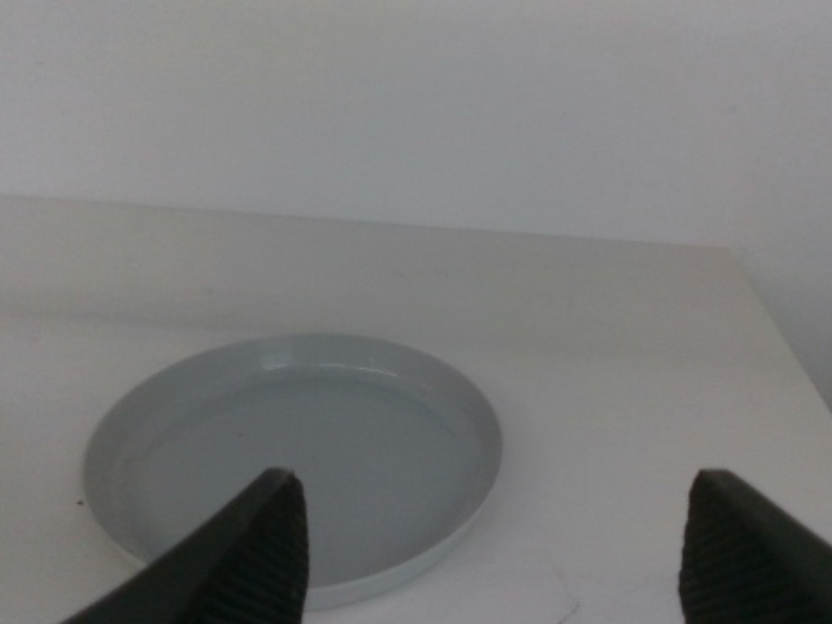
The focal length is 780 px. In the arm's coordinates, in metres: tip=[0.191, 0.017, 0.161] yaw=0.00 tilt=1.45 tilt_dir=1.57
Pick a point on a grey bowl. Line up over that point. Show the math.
Grey bowl: at (295, 455)
Spot straight below the gripper: below the image
Gap right in the image: about -0.080 m
Gap up in the image: about 0.220 m
Image right, in the arm's axes = (cos(yaw), sin(yaw)) = (cos(0.00), sin(0.00)) = (1.000, 0.000)
Image up, in the arm's axes = (-sin(yaw), cos(yaw)) = (0.000, 1.000)
Move = gap right * image right + gap up * image up = -0.080 * (1.000, 0.000) + 0.220 * (0.000, 1.000) = (-0.080, 0.220) m
Target = tip + move = (0.191, 0.017) + (-0.080, 0.220) = (0.111, 0.237) m
Distance to move = sqrt((-0.080)^2 + 0.220^2) = 0.234 m
Already lined up (within 0.02 m)? 0.234 >= 0.02, so no
